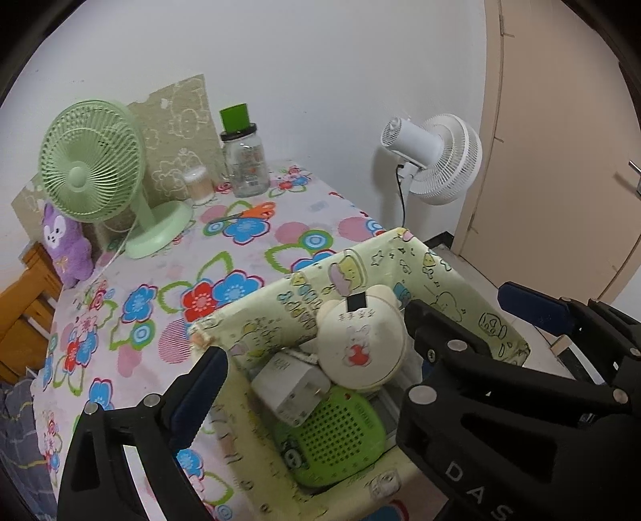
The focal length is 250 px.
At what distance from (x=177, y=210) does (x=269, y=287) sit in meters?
0.40

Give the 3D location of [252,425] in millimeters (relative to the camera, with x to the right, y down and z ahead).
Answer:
(-51, 103, 149)

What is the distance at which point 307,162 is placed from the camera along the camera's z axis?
0.63 meters

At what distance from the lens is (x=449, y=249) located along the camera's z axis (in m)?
1.35

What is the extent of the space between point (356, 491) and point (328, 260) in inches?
6.27

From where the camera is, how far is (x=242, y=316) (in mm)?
172

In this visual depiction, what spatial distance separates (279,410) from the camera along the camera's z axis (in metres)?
0.15

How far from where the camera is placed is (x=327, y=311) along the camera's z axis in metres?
0.20

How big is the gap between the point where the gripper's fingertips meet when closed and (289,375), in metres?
0.06

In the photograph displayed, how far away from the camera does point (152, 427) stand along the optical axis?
0.05 meters

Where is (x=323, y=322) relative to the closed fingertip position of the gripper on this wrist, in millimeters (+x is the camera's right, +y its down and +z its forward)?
(0, 0, 72)

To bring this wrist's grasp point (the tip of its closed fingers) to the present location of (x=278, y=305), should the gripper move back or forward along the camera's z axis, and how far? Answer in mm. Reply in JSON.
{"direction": "forward", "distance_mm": 53}

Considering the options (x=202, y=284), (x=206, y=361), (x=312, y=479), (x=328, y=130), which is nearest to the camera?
(x=206, y=361)

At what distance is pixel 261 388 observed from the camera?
7.22 inches

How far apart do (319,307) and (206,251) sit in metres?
0.26

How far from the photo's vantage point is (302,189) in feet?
1.52

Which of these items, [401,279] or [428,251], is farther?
[401,279]

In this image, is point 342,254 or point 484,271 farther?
point 484,271

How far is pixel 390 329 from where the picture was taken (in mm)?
173

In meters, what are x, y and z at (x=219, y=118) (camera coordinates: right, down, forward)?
(-0.236, -0.368, 0.435)

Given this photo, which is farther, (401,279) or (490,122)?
(490,122)

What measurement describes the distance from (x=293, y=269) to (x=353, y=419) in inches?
8.21

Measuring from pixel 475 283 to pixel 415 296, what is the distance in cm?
121.6

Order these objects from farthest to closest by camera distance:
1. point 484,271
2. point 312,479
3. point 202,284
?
point 484,271
point 202,284
point 312,479

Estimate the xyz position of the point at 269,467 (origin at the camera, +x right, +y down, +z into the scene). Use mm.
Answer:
(-35, 120, 122)

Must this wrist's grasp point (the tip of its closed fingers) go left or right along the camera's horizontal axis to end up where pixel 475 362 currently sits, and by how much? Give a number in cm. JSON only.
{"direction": "right", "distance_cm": 4.8}

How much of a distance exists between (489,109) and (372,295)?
1104 millimetres
